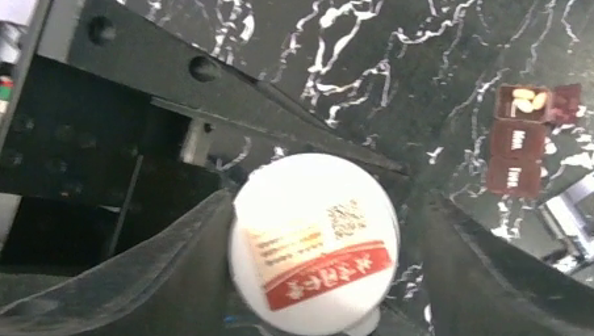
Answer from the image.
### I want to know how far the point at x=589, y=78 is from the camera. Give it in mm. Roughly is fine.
417 mm

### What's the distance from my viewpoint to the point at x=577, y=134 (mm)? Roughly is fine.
422 mm

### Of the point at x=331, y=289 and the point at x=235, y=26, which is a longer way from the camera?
The point at x=235, y=26

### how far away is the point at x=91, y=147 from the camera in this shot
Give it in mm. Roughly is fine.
179 mm

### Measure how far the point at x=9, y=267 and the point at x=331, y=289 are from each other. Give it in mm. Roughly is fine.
96 mm

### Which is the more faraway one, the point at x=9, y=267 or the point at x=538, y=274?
The point at x=9, y=267

